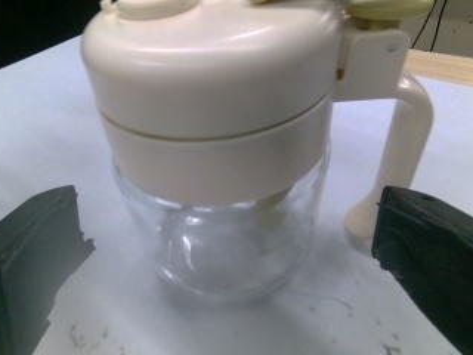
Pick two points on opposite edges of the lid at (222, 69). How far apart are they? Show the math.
Actual span: about 6.6 cm
Endpoints: (89, 69), (334, 69)
Span in the image = 334 - 89 = 245 px
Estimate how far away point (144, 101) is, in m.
0.078
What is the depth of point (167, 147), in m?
0.085
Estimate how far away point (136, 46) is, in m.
0.077
